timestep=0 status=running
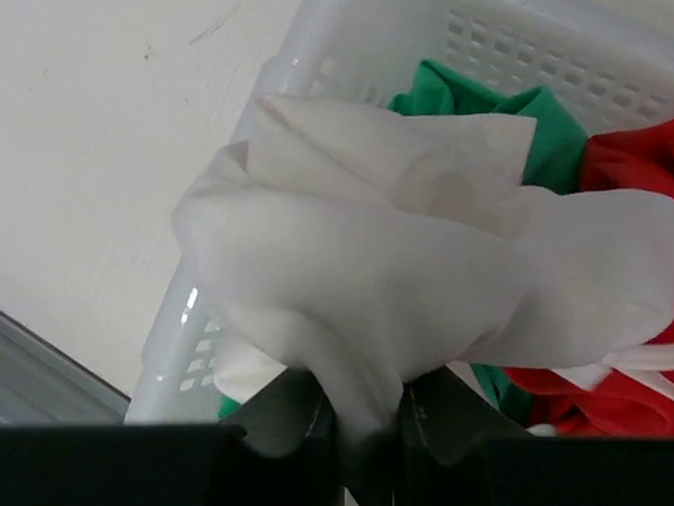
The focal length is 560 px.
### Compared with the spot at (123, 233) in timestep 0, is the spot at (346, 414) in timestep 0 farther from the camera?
No

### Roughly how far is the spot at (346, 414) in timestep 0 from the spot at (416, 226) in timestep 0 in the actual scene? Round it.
3 cm

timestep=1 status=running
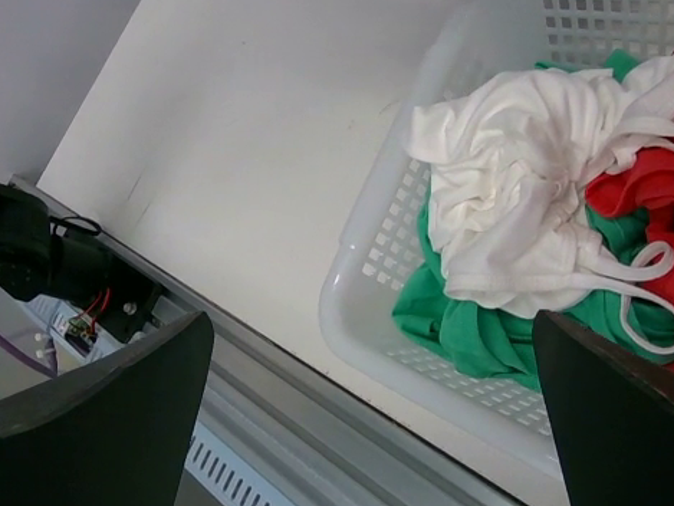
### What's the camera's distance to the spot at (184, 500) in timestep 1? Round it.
48 cm

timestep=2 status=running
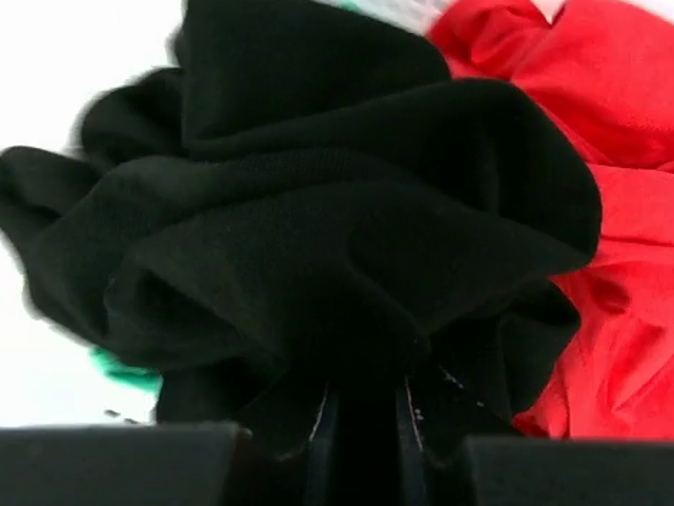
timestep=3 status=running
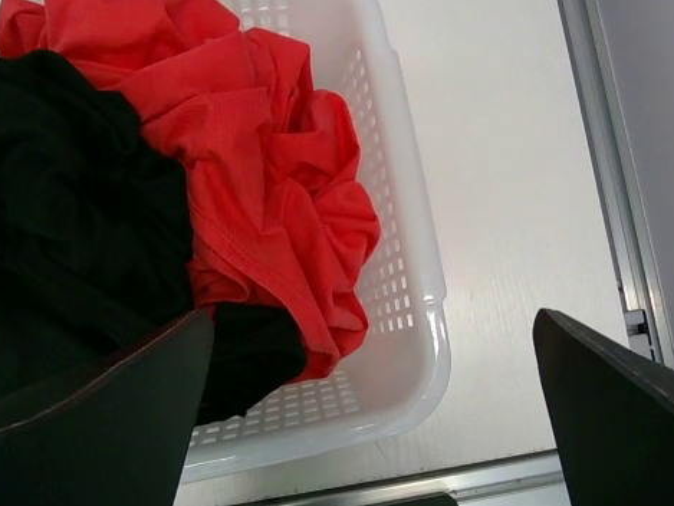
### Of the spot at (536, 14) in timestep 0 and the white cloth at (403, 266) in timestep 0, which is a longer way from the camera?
The spot at (536, 14) in timestep 0

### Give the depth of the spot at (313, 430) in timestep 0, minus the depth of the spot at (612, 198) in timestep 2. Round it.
-11 cm

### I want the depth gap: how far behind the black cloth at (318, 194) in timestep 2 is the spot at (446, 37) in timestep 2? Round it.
12 cm

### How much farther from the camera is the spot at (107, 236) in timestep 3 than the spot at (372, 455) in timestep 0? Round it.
16 cm

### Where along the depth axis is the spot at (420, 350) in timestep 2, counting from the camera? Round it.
9 cm

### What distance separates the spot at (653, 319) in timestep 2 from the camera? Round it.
19 cm

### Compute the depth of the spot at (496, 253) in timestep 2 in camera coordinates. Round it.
10 cm

